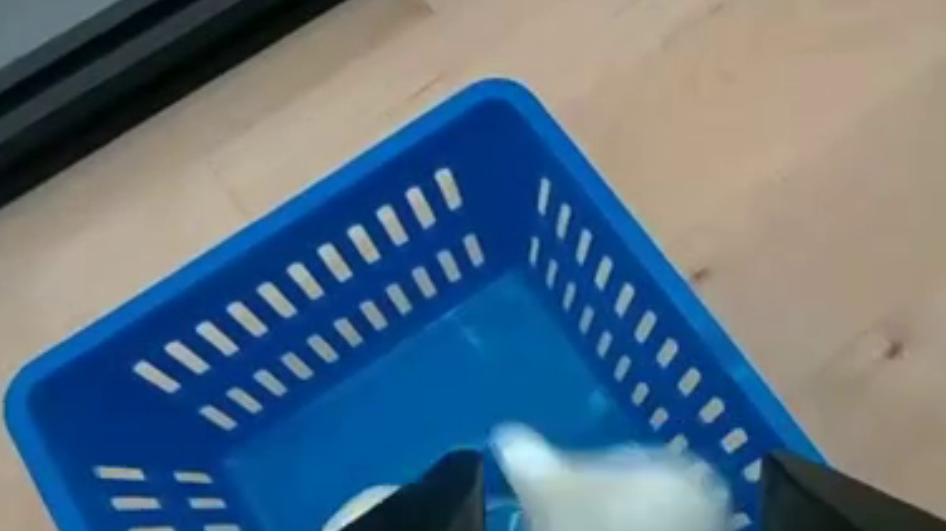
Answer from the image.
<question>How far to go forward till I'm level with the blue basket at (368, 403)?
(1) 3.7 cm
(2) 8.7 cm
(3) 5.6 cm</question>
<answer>(2) 8.7 cm</answer>
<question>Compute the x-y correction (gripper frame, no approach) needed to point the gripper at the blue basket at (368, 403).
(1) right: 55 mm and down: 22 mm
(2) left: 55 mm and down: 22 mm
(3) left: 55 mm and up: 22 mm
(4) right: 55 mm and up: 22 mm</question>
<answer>(2) left: 55 mm and down: 22 mm</answer>
